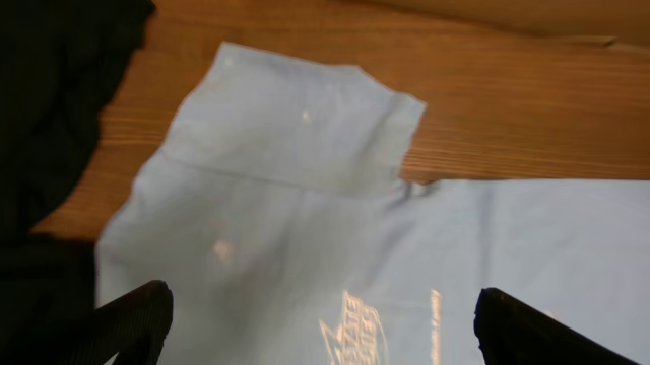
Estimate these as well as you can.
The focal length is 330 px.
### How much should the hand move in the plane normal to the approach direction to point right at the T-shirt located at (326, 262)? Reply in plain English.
In the gripper's own frame, pointing the fingers straight at the T-shirt located at (326, 262) calls for a shift of 1 mm to the right and 123 mm down.

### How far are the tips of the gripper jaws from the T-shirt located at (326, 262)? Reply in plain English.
The gap from the gripper tips to the T-shirt located at (326, 262) is around 207 mm.

